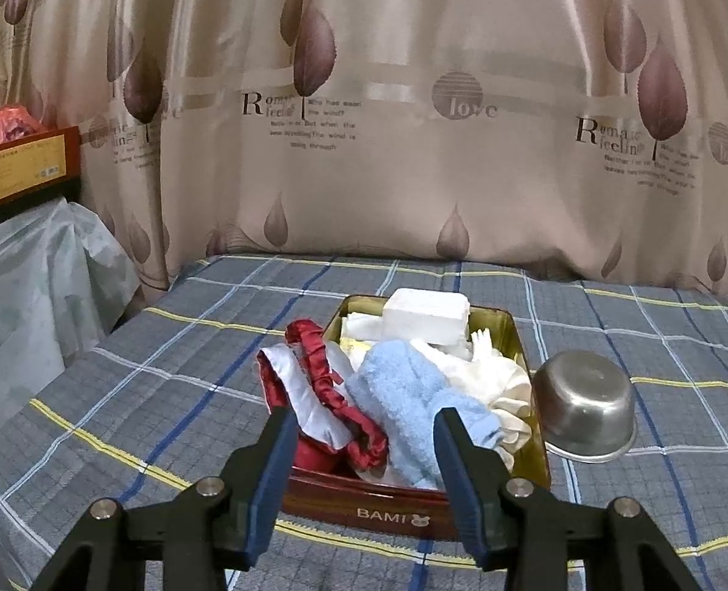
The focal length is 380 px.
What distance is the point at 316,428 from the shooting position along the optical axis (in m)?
0.21

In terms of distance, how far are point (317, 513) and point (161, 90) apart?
677 millimetres

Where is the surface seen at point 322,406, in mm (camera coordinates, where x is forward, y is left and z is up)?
(227, 26, -70)

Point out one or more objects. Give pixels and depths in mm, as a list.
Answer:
- light blue towel (408, 399): 228 mm
- plaid bed (126, 412): 281 mm
- steel bowl (587, 405): 250 mm
- red tin box (371, 506): 188 mm
- white foam block (425, 314): 309 mm
- leaf-print curtain (400, 108): 494 mm

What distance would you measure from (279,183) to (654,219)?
24.62 inches

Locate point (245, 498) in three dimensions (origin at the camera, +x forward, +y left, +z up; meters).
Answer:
(0.070, 0.026, -0.044)

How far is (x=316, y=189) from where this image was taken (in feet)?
1.85

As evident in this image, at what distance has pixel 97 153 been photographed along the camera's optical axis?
2.149 feet

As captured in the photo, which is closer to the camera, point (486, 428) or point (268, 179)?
point (486, 428)

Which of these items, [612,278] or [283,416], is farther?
[612,278]

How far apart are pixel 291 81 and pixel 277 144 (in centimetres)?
10.8

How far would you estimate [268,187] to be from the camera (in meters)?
0.60

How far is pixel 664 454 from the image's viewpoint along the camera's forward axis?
226 mm

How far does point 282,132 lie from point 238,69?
0.15m

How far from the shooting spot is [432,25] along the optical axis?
44.2cm

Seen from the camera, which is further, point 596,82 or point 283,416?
point 596,82

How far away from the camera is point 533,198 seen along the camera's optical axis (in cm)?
52.3

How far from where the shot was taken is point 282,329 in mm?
425
